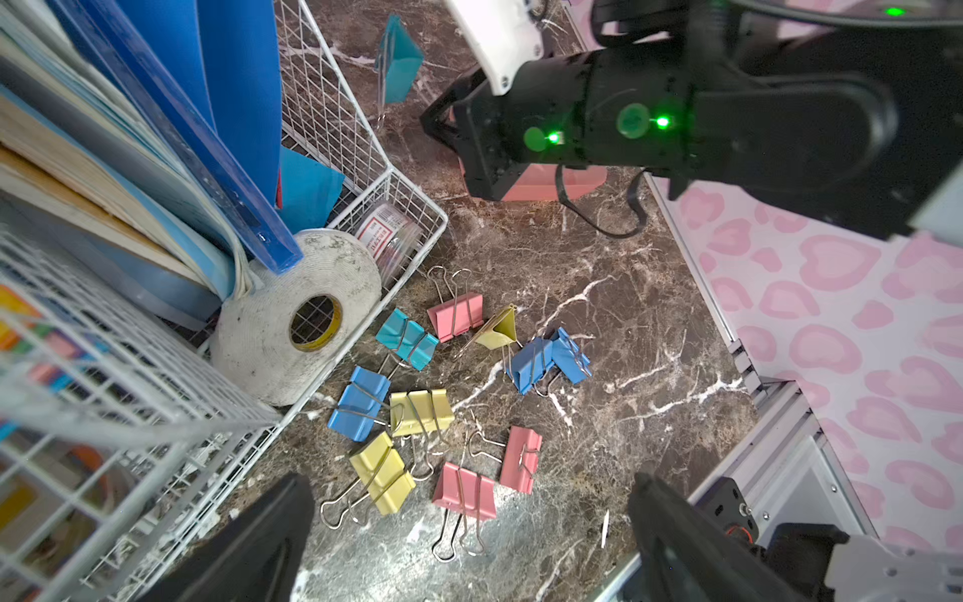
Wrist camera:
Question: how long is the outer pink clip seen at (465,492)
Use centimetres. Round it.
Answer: 5 centimetres

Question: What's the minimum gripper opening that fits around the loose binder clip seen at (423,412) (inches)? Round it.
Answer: 2 inches

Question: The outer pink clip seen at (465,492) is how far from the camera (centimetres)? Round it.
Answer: 29 centimetres

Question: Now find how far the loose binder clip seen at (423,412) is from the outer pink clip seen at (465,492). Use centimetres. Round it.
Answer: 7 centimetres

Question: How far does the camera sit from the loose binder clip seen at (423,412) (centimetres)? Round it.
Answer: 30 centimetres

